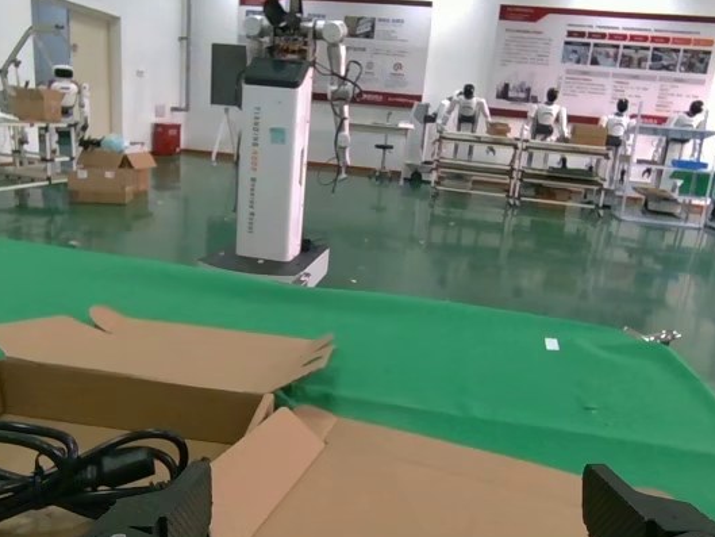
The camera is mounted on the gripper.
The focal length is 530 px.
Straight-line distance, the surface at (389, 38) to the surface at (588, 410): 6592 mm.
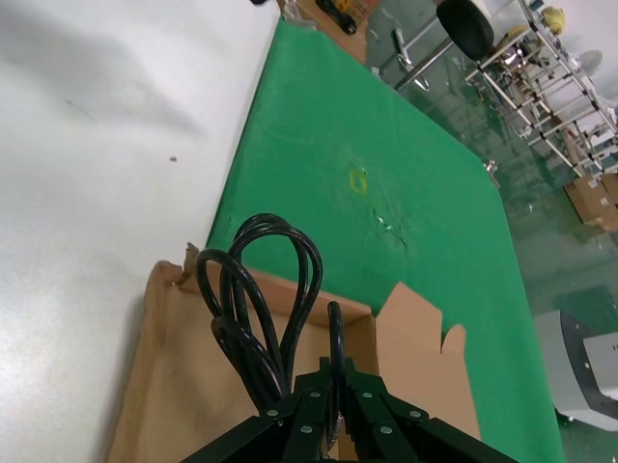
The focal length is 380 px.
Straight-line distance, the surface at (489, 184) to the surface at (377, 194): 408 mm.
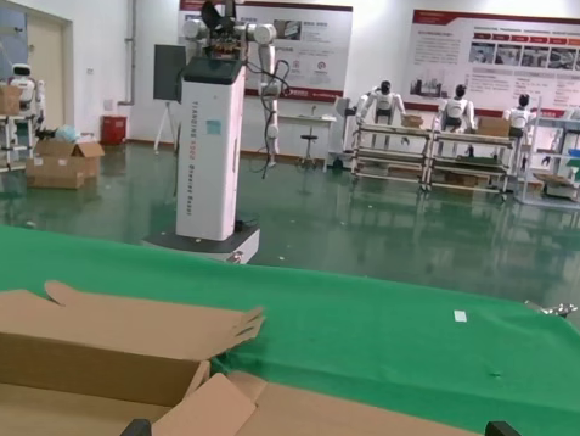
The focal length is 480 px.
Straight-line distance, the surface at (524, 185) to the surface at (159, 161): 4734 mm.
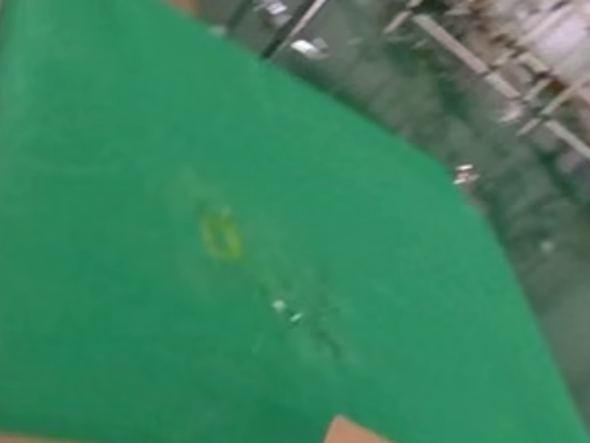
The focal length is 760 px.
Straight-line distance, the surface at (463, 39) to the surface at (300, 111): 4278 mm.
